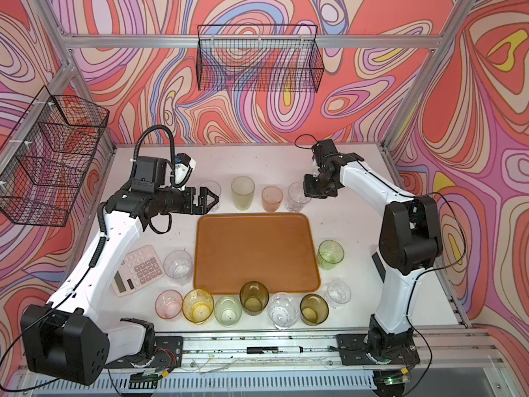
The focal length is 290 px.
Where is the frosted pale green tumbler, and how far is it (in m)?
(243, 186), 0.966 m
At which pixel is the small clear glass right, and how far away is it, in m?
(339, 293), 0.834 m
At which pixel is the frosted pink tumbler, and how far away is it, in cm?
(271, 196), 101.8 cm
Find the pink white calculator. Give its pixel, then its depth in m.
(142, 266), 0.881 m
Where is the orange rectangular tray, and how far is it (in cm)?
(232, 251), 92.4 cm
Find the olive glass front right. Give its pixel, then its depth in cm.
(314, 310), 81.6 cm
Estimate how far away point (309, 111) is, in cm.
115.4
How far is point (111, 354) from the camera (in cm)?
52.1
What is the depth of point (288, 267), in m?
0.90
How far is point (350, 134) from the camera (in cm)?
124.6
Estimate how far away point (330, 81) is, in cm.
103.7
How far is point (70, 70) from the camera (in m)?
0.94
